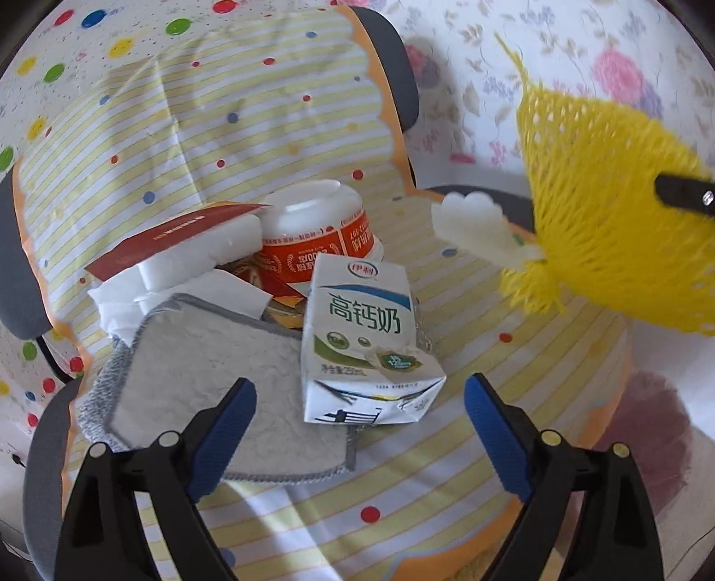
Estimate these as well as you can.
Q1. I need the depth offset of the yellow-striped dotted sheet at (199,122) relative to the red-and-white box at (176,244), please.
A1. 3.3 inches.

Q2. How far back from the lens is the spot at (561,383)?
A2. 5.4 inches.

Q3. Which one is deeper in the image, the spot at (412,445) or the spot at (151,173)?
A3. The spot at (151,173).

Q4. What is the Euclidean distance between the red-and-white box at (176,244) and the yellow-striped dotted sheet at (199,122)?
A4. 7.5 inches.

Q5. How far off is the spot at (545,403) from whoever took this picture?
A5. 5.2 inches.

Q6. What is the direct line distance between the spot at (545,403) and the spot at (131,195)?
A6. 16.4 inches.

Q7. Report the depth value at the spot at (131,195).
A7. 9.1 inches.

